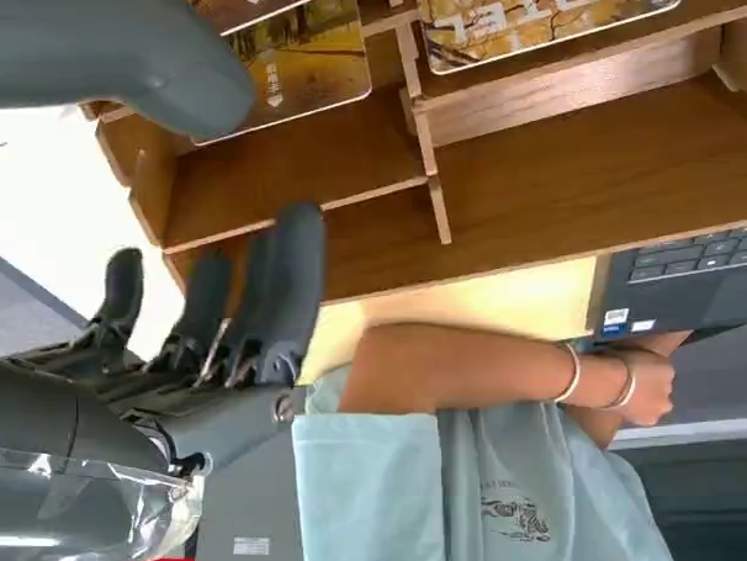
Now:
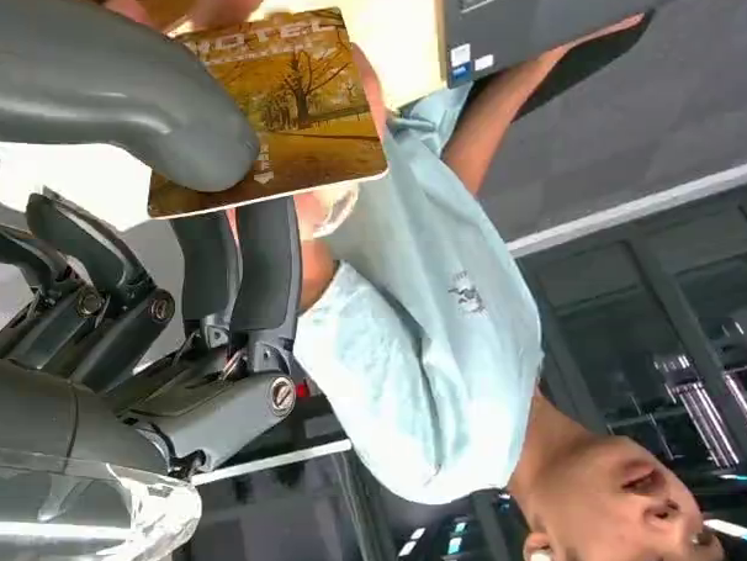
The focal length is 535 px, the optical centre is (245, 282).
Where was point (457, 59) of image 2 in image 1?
[611, 320]
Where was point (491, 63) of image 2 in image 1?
[650, 327]
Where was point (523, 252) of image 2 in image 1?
[624, 442]
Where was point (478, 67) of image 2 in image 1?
[636, 328]
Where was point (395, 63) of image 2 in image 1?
[536, 310]
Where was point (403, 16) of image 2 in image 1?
[558, 276]
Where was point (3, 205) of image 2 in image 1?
hidden
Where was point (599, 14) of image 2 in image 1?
out of view
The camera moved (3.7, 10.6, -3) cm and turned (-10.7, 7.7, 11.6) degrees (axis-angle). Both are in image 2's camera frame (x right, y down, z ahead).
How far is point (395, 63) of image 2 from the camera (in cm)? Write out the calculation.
In image 1: (536, 310)
Lens distortion: small
With the camera's turn undone = (536, 310) rotated by (10.7, -7.7, -11.6) degrees = (443, 162)
Parallax in y = 162 - 63 = 99 px
Pixels from centre = 162 - 282 = -120 px
Depth = (focal length * move down - pixels from centre * move ahead) / parallax = (535 * 10.6 - (-120) * (-3)) / 99 = (5671 - 360) / 99 = 5311 / 99 = 53.6 cm
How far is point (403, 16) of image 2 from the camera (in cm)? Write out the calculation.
In image 1: (558, 276)
Lens distortion: small
With the camera's turn undone = (558, 276) rotated by (10.7, -7.7, -11.6) degrees = (459, 125)
Parallax in y = 125 - 16 = 109 px
Pixels from centre = 125 - 282 = -157 px
Depth = (focal length * move down - pixels from centre * move ahead) / parallax = (535 * 10.6 - (-157) * (-3)) / 109 = (5671 - 471) / 109 = 5200 / 109 = 47.7 cm
